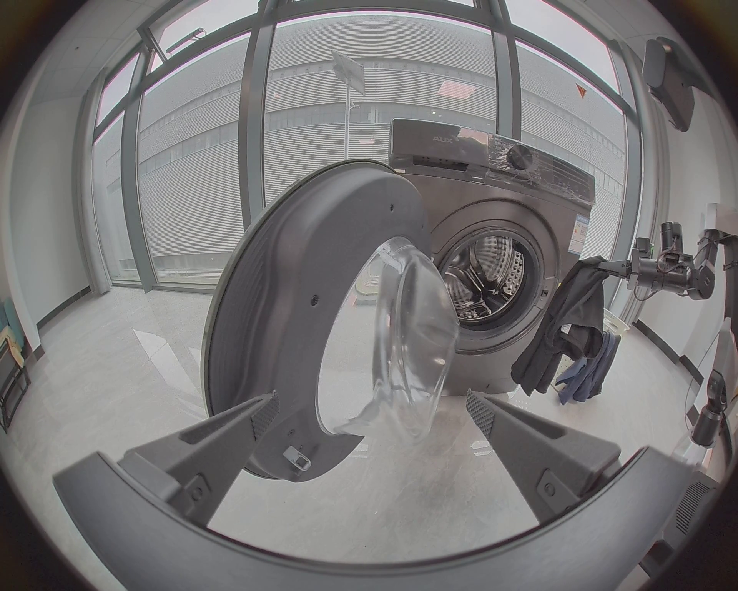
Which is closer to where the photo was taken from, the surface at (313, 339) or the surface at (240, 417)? Between the surface at (313, 339) and the surface at (240, 417), the lens is nearest to the surface at (240, 417).
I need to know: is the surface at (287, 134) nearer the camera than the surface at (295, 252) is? No
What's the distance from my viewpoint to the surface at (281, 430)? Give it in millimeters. From the viewpoint of this photo, the surface at (281, 430) is 136 millimetres away.
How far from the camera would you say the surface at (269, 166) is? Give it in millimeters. The distance between the lens and the surface at (269, 166) is 1018 millimetres.
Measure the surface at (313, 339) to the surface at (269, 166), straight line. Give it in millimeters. The estimated distance from the surface at (269, 166) to the surface at (313, 339) is 1327 millimetres.
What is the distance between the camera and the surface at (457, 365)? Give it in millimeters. In this image, the depth of the surface at (457, 365) is roughly 605 millimetres.
